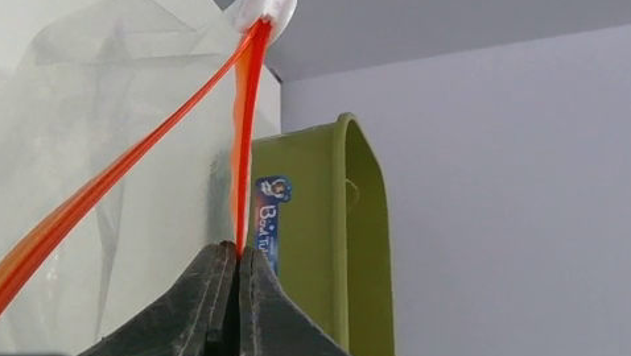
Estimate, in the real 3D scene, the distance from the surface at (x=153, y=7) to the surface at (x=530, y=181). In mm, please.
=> The distance is about 596 mm.
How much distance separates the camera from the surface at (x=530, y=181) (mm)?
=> That's 882 mm.
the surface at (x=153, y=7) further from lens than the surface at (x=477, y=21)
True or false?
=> false
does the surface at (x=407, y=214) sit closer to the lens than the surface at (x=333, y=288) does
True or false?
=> false
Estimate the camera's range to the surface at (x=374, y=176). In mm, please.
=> Looks like 842 mm.
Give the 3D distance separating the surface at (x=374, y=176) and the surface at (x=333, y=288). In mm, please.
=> I get 307 mm.
